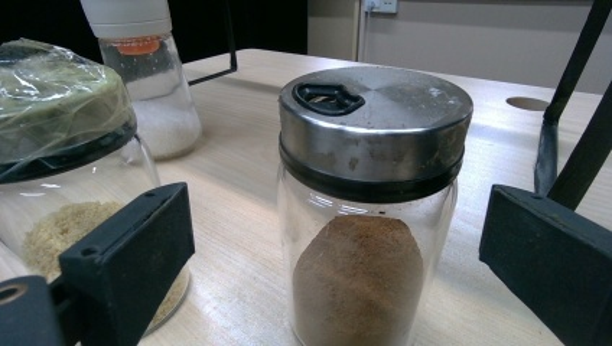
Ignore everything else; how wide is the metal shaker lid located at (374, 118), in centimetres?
Approx. 4.9 cm.
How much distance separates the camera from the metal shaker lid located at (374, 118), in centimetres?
Approx. 7.7 cm.
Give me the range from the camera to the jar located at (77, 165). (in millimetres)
Approx. 99 mm.
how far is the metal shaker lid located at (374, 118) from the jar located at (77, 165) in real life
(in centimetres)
Approx. 9.3 cm.
